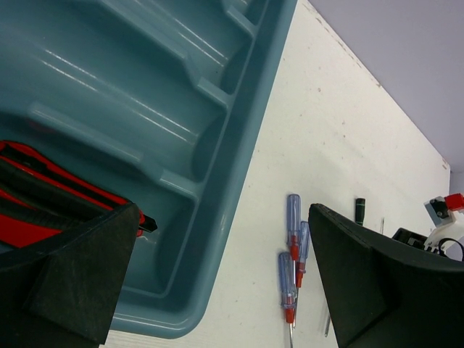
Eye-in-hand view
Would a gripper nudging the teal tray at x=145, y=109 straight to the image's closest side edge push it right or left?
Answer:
left
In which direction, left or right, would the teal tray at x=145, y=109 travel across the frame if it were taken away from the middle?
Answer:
left
